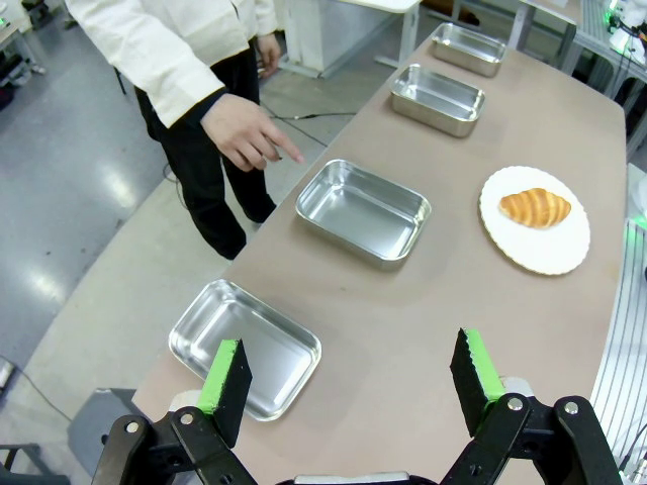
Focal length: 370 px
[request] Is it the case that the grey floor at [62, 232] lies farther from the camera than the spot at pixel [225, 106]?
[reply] yes
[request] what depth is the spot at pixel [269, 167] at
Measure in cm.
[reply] 182.4 cm
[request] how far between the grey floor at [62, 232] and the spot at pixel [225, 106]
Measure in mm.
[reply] 1824 mm
